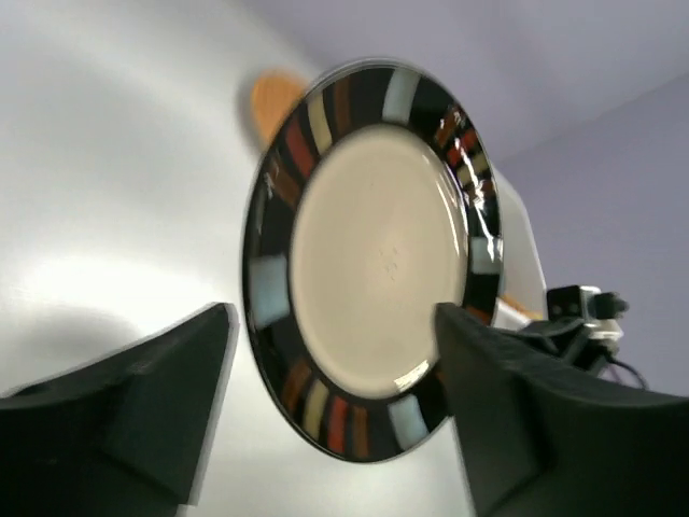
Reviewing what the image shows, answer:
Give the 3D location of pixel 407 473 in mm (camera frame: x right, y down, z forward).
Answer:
(77, 269, 539)

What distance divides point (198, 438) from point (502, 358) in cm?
8.4

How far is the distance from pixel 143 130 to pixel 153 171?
4.0 cm

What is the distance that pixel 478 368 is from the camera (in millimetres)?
100

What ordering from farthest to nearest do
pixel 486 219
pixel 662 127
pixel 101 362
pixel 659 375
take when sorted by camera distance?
pixel 662 127 > pixel 659 375 > pixel 486 219 > pixel 101 362

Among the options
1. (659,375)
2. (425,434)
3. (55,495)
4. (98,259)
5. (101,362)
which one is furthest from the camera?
(659,375)

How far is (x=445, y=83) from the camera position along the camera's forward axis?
782mm

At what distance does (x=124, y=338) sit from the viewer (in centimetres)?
32.8

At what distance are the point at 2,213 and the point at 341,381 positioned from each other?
266mm

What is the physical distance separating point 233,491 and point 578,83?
2.938 feet

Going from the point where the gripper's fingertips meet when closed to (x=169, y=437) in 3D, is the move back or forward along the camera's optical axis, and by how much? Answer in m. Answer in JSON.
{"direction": "back", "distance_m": 0.052}

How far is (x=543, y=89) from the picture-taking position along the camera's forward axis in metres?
0.817

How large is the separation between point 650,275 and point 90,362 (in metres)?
0.875

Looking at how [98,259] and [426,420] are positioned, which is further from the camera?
[98,259]

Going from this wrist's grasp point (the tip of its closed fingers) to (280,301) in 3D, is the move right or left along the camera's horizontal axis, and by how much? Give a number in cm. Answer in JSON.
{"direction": "left", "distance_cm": 2.5}

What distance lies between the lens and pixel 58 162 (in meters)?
0.331

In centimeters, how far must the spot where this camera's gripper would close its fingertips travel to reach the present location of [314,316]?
6.6

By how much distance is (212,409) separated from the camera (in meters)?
0.130

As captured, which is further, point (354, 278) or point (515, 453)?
point (354, 278)

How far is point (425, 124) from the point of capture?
257 mm

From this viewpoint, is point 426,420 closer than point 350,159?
No

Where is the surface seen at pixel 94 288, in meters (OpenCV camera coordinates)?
(-0.196, 0.018, 0.323)

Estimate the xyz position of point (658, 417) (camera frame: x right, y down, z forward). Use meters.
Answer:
(0.033, 0.016, 0.044)

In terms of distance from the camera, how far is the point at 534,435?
70 millimetres

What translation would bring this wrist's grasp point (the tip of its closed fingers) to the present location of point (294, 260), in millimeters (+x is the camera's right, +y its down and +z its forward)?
(-19, -18, 50)

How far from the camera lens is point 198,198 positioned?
42.5cm
